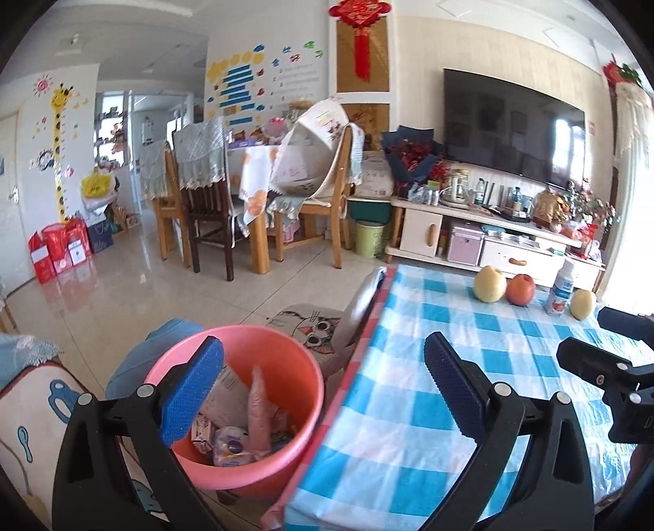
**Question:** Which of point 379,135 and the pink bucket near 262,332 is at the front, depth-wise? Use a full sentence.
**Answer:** Of the two, point 379,135 and the pink bucket near 262,332, the one nearest the camera is the pink bucket near 262,332.

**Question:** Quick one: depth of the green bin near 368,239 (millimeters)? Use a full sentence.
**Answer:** The camera sees the green bin near 368,239 at a depth of 1741 mm.

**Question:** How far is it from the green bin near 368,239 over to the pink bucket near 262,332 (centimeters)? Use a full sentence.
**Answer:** Going straight from the green bin near 368,239 to the pink bucket near 262,332 covers 149.7 cm.

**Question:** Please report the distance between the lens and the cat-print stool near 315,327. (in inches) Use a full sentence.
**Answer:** Along the camera's viewing axis, the cat-print stool near 315,327 is 27.8 in out.

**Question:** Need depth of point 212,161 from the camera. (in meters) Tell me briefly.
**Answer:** Point 212,161 is at a depth of 1.076 m.

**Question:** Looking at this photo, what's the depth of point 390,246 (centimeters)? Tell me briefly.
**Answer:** From the lens, point 390,246 is about 167.7 cm away.

